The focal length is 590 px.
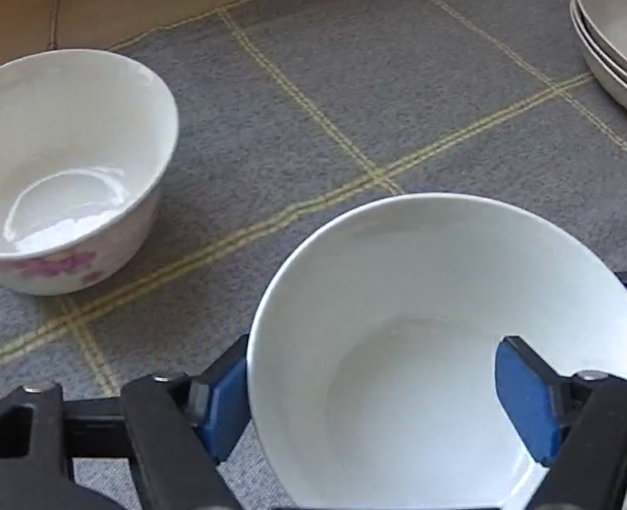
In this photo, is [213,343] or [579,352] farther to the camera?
[213,343]

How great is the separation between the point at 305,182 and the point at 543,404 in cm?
19.0

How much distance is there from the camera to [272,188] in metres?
0.27

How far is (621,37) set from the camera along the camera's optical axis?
1.231 feet

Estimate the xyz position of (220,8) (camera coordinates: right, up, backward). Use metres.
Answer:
(-0.063, 0.156, -0.356)

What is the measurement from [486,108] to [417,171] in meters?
0.07

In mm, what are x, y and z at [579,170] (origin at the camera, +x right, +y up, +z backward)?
(144, 45, -298)

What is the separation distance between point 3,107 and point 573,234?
270mm

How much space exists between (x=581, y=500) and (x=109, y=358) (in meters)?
0.19

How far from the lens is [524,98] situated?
1.090 feet

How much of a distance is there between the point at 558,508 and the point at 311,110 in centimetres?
27.0

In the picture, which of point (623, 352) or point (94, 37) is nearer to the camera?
point (623, 352)

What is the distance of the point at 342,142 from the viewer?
0.30 m

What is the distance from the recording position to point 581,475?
0.07 m

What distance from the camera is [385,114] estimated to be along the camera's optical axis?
1.021ft

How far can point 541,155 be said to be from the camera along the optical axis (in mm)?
303

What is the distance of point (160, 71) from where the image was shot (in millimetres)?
312

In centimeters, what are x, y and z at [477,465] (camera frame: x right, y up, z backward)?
(4.5, -6.1, -15.8)

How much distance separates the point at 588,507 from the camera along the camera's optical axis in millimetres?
61

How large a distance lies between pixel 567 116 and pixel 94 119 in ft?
0.86

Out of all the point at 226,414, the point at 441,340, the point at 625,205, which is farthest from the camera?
the point at 625,205

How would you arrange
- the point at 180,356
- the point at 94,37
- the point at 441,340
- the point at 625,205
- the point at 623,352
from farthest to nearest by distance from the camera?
the point at 94,37 → the point at 625,205 → the point at 180,356 → the point at 441,340 → the point at 623,352

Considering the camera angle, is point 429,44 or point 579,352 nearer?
point 579,352
